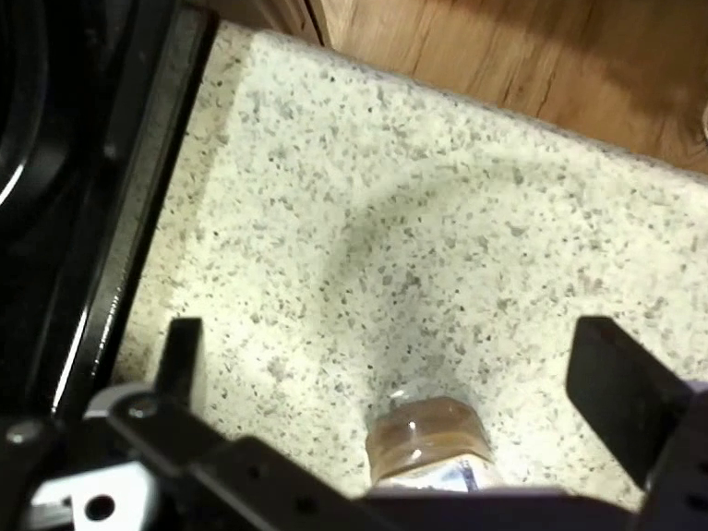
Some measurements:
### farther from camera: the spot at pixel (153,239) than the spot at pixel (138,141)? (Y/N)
Y

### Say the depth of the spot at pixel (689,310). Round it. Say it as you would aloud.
Thirty-seven centimetres

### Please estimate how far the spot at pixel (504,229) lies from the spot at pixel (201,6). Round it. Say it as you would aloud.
Eighteen centimetres

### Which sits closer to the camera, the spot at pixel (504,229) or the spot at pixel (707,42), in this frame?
The spot at pixel (504,229)

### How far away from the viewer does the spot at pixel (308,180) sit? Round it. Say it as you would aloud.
Thirty-five centimetres

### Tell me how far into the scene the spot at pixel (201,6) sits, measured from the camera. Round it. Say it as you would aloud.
Thirty-one centimetres

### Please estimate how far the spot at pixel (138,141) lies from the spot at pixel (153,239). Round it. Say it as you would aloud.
Eight centimetres

